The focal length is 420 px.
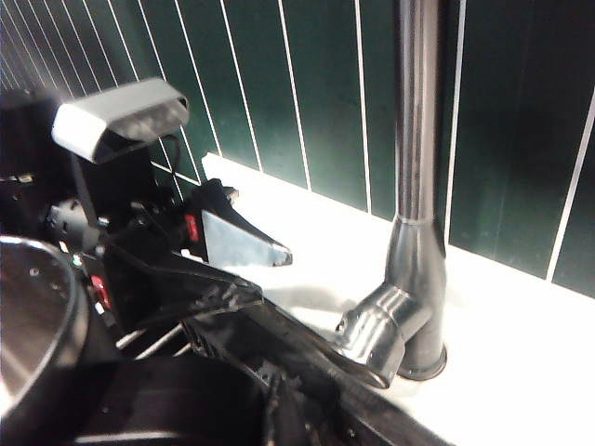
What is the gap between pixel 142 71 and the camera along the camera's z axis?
1.860 feet

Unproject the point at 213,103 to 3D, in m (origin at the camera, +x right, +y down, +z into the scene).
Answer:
(-0.103, -0.136, 0.488)

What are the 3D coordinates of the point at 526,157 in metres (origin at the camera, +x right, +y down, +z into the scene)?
(0.141, -0.041, 0.269)

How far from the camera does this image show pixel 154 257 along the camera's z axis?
23.4 cm

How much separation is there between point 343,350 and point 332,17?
23.5cm

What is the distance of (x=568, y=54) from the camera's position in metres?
0.223

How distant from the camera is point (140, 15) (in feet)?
1.631

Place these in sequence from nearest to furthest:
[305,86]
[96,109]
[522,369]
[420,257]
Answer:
[96,109] < [420,257] < [522,369] < [305,86]

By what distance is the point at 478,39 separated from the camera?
0.821 feet

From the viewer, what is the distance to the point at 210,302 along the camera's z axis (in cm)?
23.6

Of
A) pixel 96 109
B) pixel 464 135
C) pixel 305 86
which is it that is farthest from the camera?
pixel 305 86

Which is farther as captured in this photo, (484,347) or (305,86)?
(305,86)

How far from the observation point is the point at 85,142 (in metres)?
0.212

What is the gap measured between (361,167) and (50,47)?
0.699m

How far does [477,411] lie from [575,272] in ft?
0.385

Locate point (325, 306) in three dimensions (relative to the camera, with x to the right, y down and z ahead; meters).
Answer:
(0.021, 0.079, 0.392)

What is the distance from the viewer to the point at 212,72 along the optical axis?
17.98 inches

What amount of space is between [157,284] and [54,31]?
0.681 meters

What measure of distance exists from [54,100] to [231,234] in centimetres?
14.2

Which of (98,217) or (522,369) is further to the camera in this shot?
(522,369)

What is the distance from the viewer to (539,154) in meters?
0.262

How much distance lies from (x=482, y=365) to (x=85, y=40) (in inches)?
26.96

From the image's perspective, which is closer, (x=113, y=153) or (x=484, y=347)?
(x=113, y=153)
